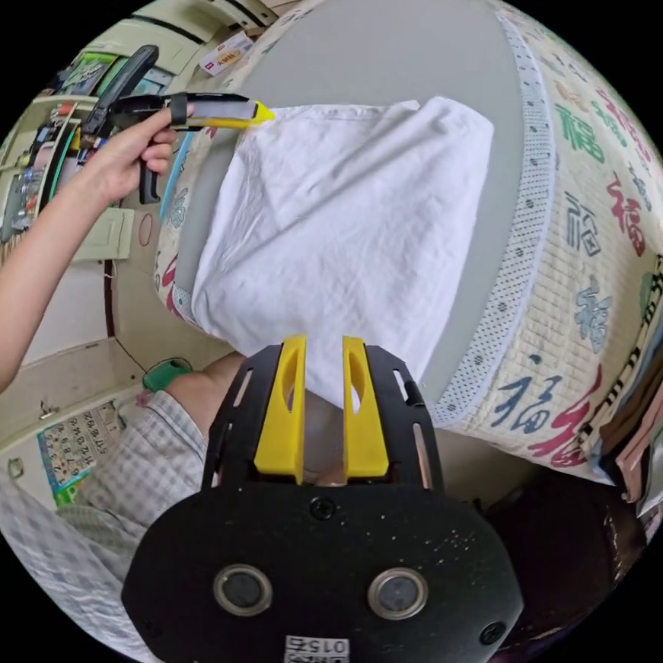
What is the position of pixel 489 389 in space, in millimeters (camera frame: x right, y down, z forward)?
(220, 76, 244)

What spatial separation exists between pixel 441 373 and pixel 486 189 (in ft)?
0.792

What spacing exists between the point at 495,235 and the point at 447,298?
10.7cm

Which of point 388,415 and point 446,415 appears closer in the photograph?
point 388,415

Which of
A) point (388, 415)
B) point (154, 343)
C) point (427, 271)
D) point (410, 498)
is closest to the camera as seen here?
point (410, 498)

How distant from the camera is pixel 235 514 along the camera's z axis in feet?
0.127

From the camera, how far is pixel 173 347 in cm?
141.4

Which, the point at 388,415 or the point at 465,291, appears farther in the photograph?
the point at 465,291

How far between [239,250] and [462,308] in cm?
31.0

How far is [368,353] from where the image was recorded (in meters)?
0.104

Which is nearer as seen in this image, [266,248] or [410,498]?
[410,498]

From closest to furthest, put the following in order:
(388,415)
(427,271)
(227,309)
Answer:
(388,415), (427,271), (227,309)

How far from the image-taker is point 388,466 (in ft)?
0.194

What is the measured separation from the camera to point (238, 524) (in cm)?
3.6

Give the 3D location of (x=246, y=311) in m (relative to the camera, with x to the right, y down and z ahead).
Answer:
(-0.117, -0.029, 0.284)

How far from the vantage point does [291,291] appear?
25.7cm

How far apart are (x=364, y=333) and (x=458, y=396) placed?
0.158 m

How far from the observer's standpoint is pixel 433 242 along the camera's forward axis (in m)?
0.211

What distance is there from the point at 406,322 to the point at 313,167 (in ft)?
0.757

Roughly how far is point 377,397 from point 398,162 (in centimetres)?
26.9

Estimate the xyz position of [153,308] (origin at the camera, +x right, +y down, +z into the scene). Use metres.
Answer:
(-1.471, -0.217, 1.433)

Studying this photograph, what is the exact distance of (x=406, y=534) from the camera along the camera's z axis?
1.39 inches

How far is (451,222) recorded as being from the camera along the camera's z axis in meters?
0.208
